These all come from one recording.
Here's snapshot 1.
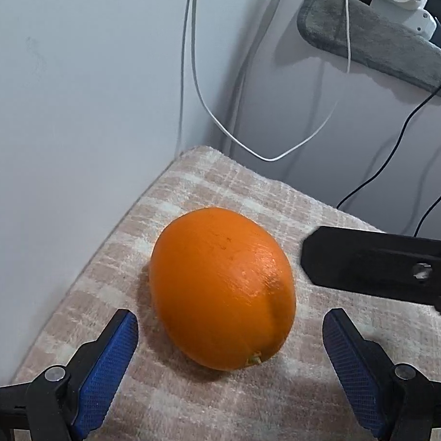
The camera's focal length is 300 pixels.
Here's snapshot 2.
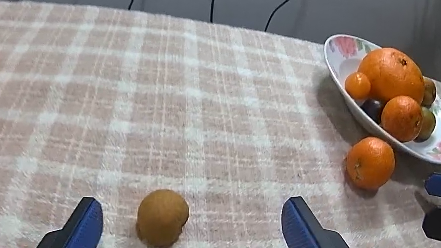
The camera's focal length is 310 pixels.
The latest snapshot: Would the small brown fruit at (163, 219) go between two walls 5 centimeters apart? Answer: Yes
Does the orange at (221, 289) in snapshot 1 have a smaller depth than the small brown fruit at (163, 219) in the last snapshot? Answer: Yes
